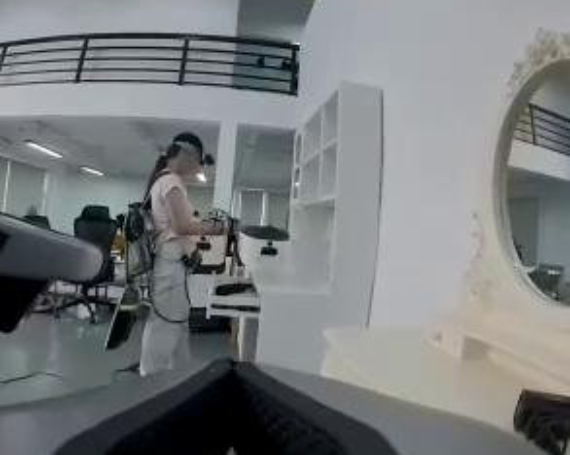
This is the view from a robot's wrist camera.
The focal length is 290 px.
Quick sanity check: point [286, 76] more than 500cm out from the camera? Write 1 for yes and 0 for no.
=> 0
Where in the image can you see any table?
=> [467, 380]
